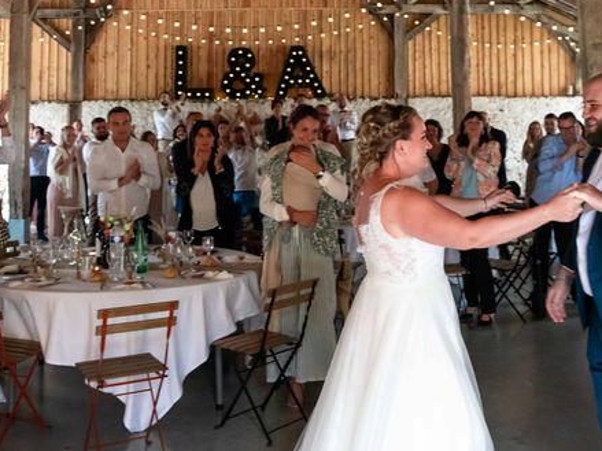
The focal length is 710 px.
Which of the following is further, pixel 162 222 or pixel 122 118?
pixel 162 222

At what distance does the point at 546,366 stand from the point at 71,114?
1312 centimetres

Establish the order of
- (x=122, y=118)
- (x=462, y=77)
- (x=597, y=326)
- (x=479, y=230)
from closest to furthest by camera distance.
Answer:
(x=479, y=230)
(x=597, y=326)
(x=122, y=118)
(x=462, y=77)

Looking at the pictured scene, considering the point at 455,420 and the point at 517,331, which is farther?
the point at 517,331

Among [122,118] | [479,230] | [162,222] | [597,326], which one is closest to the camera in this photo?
[479,230]

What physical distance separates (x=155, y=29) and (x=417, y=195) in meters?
14.7

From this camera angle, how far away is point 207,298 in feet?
13.5

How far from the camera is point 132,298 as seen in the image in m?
3.85

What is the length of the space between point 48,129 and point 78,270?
41.4 ft

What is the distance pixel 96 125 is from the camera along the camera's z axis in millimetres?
8596

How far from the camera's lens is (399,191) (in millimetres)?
2450

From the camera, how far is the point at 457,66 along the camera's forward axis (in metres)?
9.92

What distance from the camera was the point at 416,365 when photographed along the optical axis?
2.47 m

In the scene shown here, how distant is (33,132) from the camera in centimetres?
1406

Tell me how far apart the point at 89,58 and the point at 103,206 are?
1118cm

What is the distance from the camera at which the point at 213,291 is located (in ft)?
13.6

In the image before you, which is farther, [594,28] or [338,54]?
[338,54]

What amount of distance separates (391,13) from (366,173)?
551 inches

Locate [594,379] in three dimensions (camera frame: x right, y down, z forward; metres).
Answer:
(1.15, 0.60, 2.82)

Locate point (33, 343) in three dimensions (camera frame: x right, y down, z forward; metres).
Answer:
(-1.45, 0.64, 3.84)

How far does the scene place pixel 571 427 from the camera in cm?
407

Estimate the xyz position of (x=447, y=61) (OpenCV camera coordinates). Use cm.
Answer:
(344, -386, 1653)

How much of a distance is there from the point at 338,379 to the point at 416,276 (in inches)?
19.1
